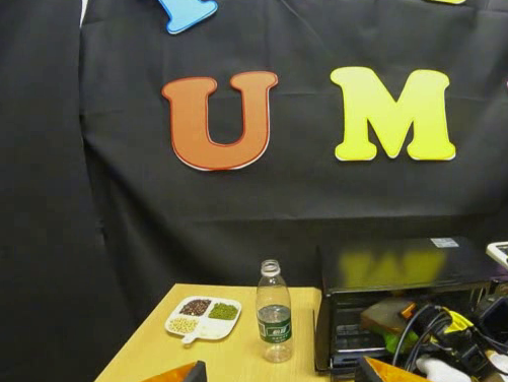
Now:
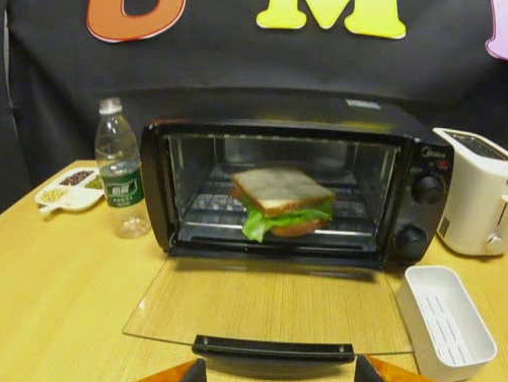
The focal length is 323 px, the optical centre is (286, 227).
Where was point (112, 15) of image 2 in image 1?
[198, 141]
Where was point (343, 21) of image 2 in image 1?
[406, 149]
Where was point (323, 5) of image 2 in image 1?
[389, 134]
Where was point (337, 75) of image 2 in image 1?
[405, 202]
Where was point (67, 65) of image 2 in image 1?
[155, 188]
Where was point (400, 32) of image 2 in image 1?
[451, 153]
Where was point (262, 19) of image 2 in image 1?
[339, 152]
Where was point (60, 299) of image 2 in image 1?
out of view
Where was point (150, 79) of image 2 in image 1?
[243, 210]
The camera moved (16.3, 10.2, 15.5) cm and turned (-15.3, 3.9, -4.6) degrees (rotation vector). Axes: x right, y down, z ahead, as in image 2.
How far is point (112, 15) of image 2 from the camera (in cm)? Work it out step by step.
Match in image 1: (198, 141)
Lens distortion: too large to triangulate
Depth ≈ 52.3 cm
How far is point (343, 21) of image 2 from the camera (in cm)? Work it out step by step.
Match in image 1: (406, 149)
Lens distortion: too large to triangulate
Depth ≈ 57.7 cm
